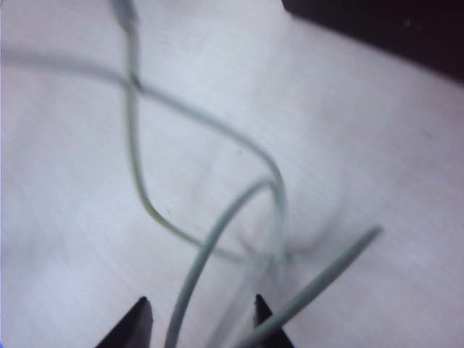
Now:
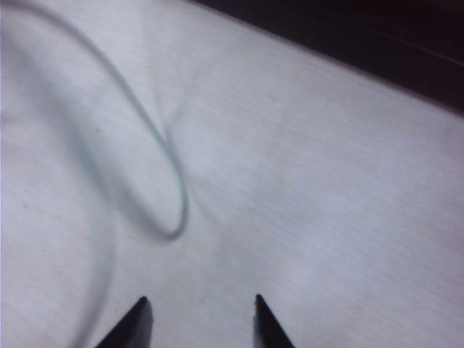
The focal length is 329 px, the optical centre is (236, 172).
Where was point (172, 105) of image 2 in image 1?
[313, 135]
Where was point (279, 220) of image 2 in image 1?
[423, 265]
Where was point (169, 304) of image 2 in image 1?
[293, 330]
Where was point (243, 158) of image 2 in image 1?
[386, 195]
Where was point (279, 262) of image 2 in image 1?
[419, 311]
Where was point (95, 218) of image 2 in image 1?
[228, 233]
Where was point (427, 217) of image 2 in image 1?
out of view
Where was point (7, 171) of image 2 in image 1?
[156, 180]
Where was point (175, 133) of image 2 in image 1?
[314, 162]
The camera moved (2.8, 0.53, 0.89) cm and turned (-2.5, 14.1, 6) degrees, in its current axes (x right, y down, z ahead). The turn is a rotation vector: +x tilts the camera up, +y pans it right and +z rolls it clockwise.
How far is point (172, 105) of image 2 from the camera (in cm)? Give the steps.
Match in image 1: (313, 135)
Lens distortion: small
Without the rotation = (313, 135) rotated by (2.5, -14.1, -6) degrees = (226, 118)
Parallax in x = 226 - 172 = 54 px
Pixels from centre = 226 - 236 = -10 px
Depth = (focal length * move right - pixels from centre * move ahead) / parallax = (329 * 2.8 - (-10) * 0.89) / 54 = (921.2 - (-8.9)) / 54 = 930.1 / 54 = 17.2 cm
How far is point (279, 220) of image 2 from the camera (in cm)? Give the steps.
Match in image 1: (423, 265)
Lens distortion: small
Without the rotation = (423, 265) rotated by (2.5, -14.1, -6) degrees = (333, 227)
Parallax in x = 333 - 279 = 54 px
Pixels from centre = 333 - 236 = 97 px
Depth = (focal length * move right - pixels from centre * move ahead) / parallax = (329 * 2.8 - 97 * 0.89) / 54 = (921.2 - 86.33) / 54 = 834.87 / 54 = 15.5 cm
